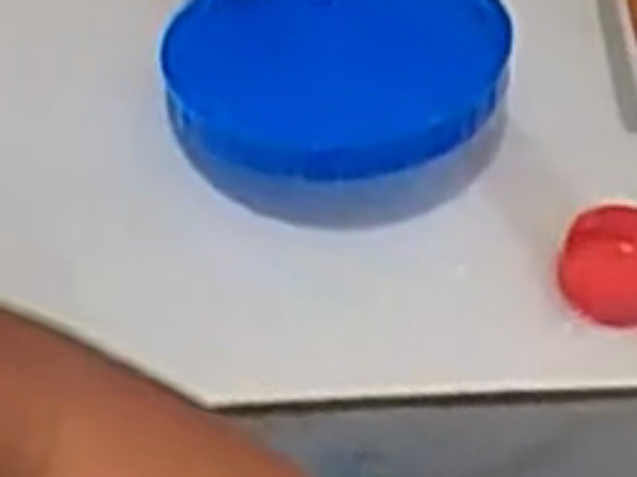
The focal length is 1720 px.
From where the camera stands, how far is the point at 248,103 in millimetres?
588

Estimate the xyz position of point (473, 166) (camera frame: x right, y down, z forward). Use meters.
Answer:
(0.056, -0.026, 0.631)

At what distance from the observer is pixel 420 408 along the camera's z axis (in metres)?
0.575

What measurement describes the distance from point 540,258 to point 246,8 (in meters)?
0.143

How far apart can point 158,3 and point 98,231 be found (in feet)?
0.324

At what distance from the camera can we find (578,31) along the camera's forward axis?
669 millimetres

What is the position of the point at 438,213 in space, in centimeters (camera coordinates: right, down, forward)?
(4.3, -0.9, 62.1)

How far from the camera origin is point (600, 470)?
2.022ft

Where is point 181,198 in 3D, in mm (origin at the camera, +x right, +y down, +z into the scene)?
(-49, -14, 613)

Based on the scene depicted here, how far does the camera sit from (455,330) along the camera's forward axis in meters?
0.587

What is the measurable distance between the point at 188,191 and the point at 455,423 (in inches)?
4.93

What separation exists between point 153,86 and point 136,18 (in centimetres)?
3.1

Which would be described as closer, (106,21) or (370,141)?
(370,141)

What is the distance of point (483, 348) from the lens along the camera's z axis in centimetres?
58.3

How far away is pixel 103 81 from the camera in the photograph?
2.074ft

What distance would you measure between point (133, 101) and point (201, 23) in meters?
0.038

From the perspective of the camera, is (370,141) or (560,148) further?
(560,148)

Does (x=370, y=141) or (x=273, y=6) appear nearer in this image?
(x=370, y=141)

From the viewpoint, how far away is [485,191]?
0.626 metres

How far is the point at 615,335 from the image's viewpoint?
590 mm
